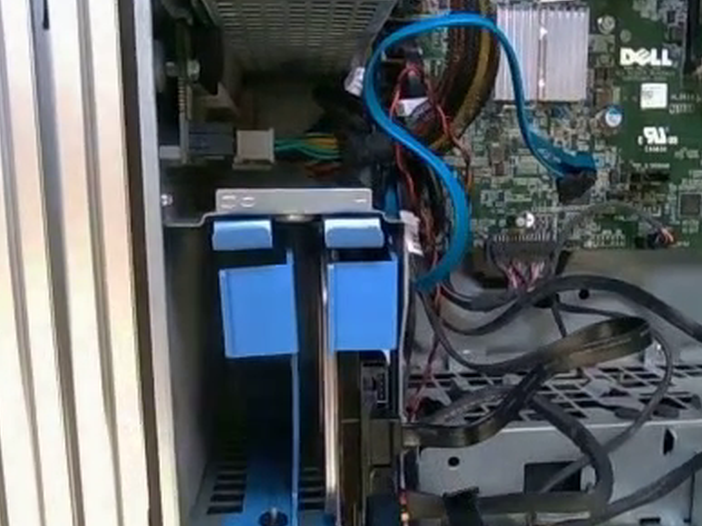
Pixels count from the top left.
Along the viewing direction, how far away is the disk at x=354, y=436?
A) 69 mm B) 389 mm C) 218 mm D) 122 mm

C

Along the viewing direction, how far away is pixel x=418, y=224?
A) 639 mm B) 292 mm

B

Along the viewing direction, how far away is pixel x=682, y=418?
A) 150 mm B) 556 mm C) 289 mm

C

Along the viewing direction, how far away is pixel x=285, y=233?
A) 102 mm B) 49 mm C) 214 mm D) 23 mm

C

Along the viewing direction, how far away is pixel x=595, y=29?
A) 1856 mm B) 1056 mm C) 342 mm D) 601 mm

C

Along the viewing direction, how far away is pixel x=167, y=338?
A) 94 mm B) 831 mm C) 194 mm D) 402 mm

C

